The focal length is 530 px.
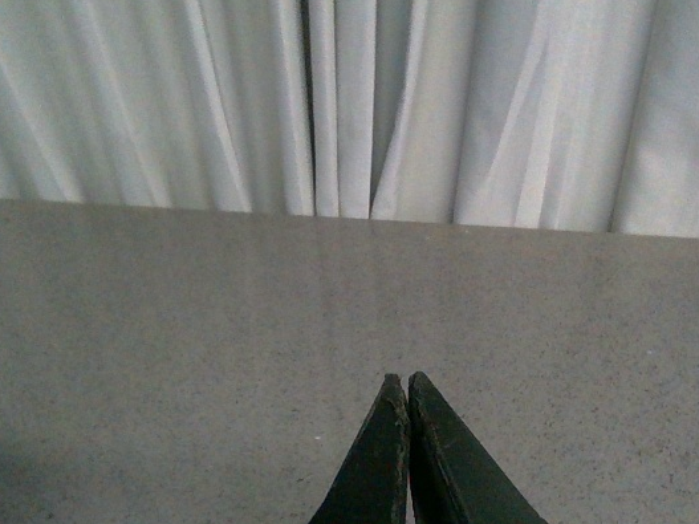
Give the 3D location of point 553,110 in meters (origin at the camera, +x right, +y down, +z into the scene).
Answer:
(0.215, -0.159, 0.550)

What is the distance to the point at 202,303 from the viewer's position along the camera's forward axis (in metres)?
0.545

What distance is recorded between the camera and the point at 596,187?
2.034 feet

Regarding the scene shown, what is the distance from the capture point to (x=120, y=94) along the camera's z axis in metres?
0.670

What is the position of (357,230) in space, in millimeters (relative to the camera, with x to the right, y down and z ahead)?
(10, -41, 680)

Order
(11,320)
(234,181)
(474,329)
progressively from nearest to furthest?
(474,329)
(11,320)
(234,181)

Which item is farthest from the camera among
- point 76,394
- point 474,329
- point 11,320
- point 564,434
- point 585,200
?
point 585,200

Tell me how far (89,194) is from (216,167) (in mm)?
230

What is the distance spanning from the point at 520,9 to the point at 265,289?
0.371 meters

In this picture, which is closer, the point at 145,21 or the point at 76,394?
the point at 76,394

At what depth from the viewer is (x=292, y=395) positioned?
42.3 cm

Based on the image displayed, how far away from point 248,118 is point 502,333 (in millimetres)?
414

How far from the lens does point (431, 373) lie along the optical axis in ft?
1.439

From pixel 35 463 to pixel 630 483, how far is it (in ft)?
1.345

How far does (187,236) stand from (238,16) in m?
0.271

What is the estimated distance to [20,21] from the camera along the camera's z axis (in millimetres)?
667

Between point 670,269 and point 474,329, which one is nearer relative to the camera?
point 474,329

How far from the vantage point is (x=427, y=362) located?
0.451 m

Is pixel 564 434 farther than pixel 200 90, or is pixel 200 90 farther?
pixel 200 90

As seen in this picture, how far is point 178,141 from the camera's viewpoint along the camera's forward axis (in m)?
0.721

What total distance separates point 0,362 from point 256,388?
0.237m

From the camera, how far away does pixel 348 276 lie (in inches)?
22.81

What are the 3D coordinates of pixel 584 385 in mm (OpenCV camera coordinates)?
(189, 100, 418)
